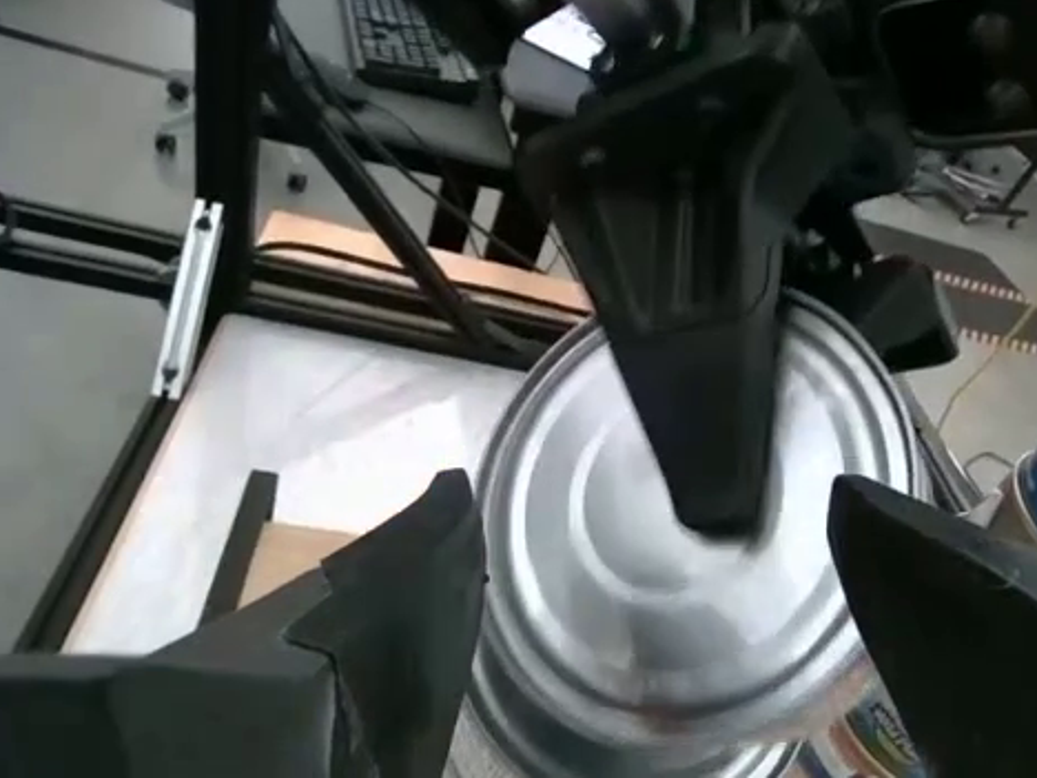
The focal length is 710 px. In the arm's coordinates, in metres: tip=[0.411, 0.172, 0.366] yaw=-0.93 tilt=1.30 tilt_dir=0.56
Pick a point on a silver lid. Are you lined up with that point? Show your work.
Silver lid: pixel (575, 513)
Where the gripper would land, going straight down: (610, 623)
Gap right in the image ≈ -0.008 m
Gap up in the image ≈ 0.023 m
Image right, in the arm's axes = (cos(yaw), sin(yaw)) = (cos(-0.93), sin(-0.93)) = (0.598, -0.802)
Image up, in the arm's axes = (-sin(yaw), cos(yaw)) = (0.802, 0.598)
Move = gap right · image right + gap up · image up = -0.008 · (0.598, -0.802) + 0.023 · (0.802, 0.598) = (0.014, 0.020) m
Goal = tip + move = (0.411, 0.172) + (0.014, 0.020) = (0.425, 0.192) m
Distance to move = √(0.014² + 0.020²) = 0.024 m
Lined up (within 0.02 m)? 0.024 ≥ 0.02, so no
